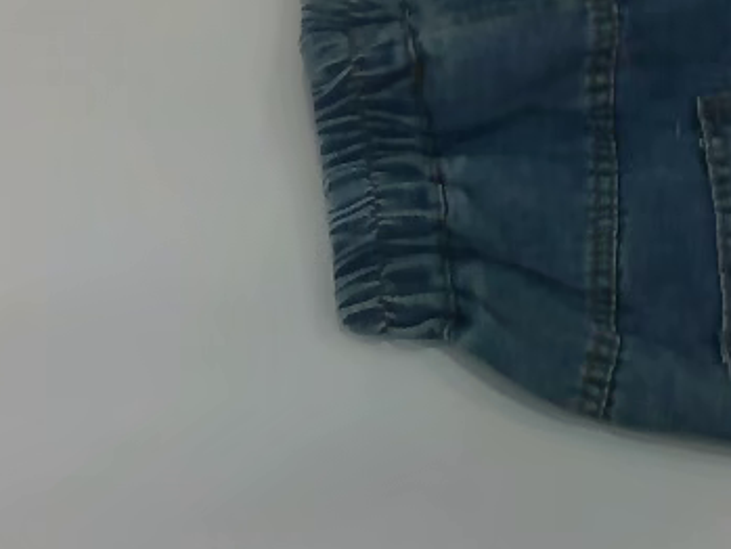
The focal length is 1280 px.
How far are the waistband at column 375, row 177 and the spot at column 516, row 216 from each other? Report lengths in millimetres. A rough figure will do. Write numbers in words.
Fifty-two millimetres
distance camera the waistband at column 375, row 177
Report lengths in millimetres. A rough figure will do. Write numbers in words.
Four hundred sixty millimetres
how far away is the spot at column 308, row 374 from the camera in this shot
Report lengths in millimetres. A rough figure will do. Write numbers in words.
Four hundred fifty-six millimetres
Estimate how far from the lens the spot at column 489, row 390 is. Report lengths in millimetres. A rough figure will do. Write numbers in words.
Four hundred forty-six millimetres
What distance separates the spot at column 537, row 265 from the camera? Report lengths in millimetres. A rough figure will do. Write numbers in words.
Four hundred forty-four millimetres
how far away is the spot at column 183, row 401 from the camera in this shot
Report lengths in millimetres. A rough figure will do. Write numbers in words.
Four hundred fifty-one millimetres
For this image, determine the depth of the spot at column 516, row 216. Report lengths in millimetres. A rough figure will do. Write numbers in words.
Four hundred fifty millimetres
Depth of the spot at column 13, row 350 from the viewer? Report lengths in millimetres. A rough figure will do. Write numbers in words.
Four hundred sixty-three millimetres
